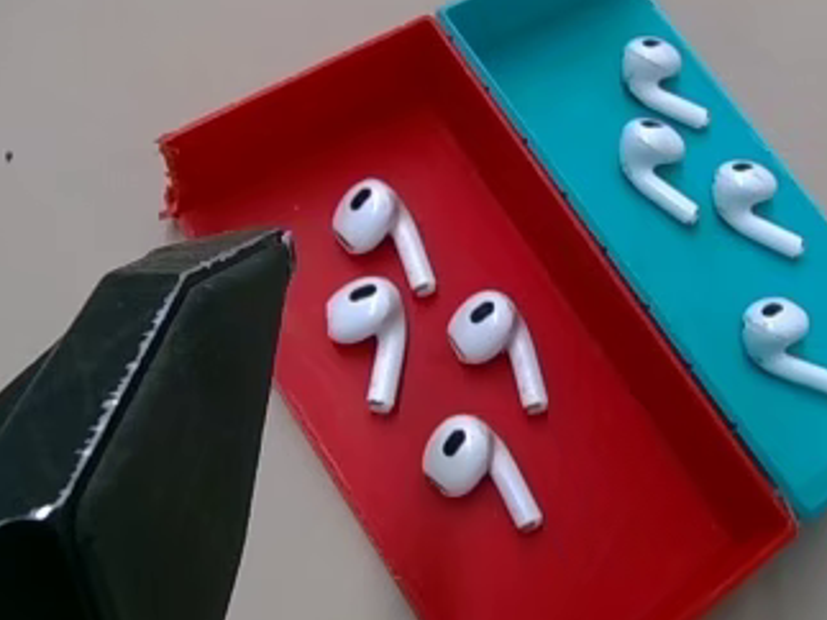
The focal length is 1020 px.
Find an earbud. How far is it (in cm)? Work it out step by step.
Position in the image: (464, 452)
Endpoints: (435, 429), (533, 527)
Size in pixels = sqrt((533 - 435)**2 + (527 - 429)**2) = 139 px
True size ~ 2.9 cm
Depth = focal length * true size / size in pixels = 1020 * 2.9 / 139 = 21.3 cm
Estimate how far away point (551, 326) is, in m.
0.240
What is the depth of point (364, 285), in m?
0.227
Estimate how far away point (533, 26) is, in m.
0.276
